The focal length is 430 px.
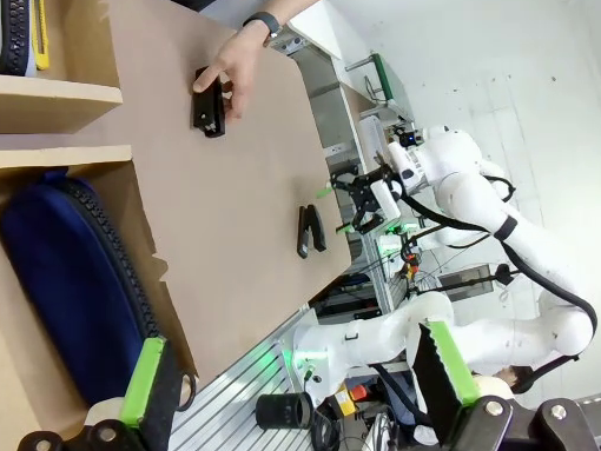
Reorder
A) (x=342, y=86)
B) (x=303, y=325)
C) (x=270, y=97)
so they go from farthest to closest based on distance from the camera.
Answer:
(x=342, y=86) → (x=303, y=325) → (x=270, y=97)

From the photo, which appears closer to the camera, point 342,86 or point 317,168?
point 317,168

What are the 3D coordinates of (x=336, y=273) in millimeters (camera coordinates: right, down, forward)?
(88, 118, 1038)

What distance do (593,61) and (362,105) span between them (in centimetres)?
239.1

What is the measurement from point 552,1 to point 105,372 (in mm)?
4123

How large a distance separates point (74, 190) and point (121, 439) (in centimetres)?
29.5

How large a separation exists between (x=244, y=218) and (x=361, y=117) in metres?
1.586

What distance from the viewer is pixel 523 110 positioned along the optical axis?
10.402 feet

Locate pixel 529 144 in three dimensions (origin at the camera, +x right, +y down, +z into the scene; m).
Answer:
(1.916, -0.679, 3.178)

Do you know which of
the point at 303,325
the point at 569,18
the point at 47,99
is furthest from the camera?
the point at 569,18

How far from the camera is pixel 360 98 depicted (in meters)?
2.181

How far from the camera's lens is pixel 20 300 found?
0.329 m

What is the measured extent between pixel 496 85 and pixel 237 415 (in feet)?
11.229

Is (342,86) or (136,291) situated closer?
(136,291)

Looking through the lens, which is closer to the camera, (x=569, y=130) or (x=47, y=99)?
(x=47, y=99)

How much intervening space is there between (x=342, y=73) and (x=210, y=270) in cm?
158.0

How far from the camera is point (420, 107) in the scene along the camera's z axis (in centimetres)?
354.2

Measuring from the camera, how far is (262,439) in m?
0.839

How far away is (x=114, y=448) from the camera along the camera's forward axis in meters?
0.082

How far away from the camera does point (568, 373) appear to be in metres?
3.146

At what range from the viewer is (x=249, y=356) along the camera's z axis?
87.1 cm

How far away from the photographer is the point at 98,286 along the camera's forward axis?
0.325 meters

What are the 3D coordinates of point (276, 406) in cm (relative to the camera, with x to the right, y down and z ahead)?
(-4.7, 37.9, 83.9)
